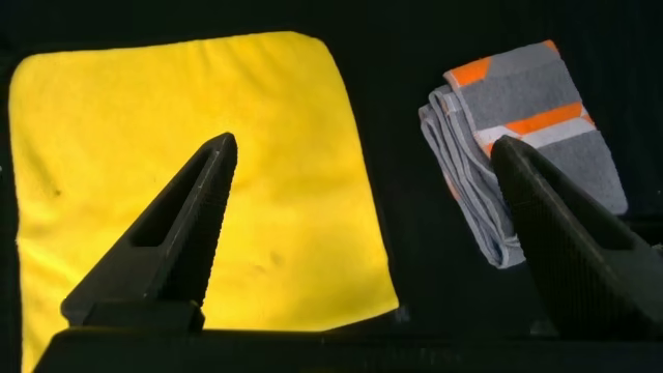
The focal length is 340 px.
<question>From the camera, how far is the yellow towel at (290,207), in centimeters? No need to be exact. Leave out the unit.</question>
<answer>28</answer>
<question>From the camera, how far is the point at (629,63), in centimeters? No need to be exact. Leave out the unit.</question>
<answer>40</answer>
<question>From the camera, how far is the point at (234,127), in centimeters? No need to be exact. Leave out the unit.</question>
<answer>29</answer>
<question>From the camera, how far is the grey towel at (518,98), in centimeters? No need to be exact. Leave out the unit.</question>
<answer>35</answer>
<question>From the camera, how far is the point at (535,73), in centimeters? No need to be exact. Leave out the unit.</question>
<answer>36</answer>
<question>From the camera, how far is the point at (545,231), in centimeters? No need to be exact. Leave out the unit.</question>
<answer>9</answer>
